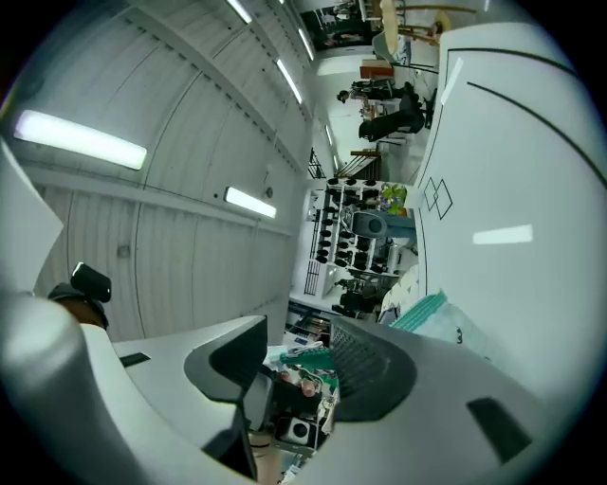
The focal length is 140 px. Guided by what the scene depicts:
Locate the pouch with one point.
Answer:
(438,320)

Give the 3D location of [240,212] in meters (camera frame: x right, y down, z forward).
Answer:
(-1.005, -0.570, 2.272)

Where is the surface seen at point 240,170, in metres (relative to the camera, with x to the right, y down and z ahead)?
(-0.980, -1.257, 2.087)

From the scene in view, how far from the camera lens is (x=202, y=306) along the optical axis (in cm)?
178.8

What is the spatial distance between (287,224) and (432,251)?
3.66 m

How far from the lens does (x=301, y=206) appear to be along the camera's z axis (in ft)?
12.52

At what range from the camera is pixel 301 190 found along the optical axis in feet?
12.44

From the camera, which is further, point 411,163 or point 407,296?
point 411,163

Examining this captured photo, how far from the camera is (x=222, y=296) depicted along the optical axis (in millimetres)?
2141

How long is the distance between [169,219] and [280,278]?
3.06 metres

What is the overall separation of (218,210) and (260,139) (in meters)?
1.71

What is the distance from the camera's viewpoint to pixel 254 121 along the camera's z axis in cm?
203.5

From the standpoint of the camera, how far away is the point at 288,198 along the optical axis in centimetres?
369.6

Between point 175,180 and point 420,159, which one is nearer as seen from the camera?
point 175,180

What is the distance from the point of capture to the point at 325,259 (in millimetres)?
3095

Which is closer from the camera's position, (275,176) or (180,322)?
(180,322)

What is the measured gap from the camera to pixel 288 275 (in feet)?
13.00

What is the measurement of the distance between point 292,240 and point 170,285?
2983 mm
